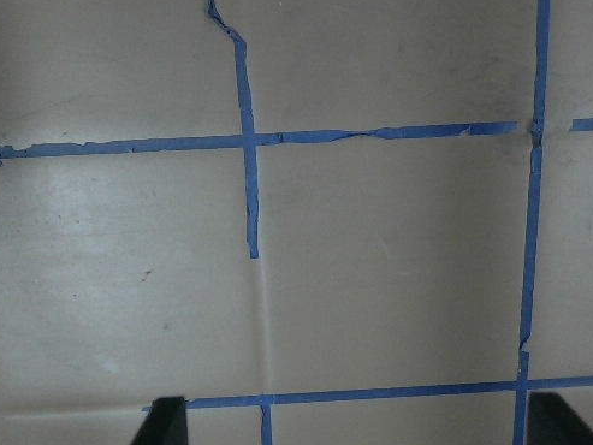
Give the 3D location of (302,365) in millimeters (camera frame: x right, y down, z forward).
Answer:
(6, 128, 507)

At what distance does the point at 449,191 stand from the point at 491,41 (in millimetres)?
124

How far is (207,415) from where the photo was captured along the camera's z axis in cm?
52.1

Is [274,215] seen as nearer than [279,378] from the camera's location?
Yes

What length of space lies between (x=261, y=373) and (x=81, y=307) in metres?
0.168

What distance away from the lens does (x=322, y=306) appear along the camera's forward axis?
1.610ft

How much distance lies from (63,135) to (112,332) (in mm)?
175

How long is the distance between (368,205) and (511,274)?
142 mm

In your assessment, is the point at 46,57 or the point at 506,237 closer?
the point at 46,57

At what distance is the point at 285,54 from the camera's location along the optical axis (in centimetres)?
43.2

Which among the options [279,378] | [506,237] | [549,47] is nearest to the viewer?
[549,47]

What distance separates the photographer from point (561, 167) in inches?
17.93

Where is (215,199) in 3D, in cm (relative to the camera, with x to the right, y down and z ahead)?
(-6.7, -2.0, 46.5)

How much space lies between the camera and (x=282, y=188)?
1.516 ft

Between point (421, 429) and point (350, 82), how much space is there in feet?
1.073

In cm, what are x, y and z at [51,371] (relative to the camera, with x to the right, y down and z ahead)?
(-21.9, 13.2, 50.9)

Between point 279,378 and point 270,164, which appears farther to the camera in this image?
point 279,378

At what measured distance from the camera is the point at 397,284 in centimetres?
48.5

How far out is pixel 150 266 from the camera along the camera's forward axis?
48.1 centimetres

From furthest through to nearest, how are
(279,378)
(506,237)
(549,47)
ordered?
1. (279,378)
2. (506,237)
3. (549,47)

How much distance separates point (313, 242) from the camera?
47.5 centimetres

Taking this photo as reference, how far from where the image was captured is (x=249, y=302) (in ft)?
1.608

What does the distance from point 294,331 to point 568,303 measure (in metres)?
0.246
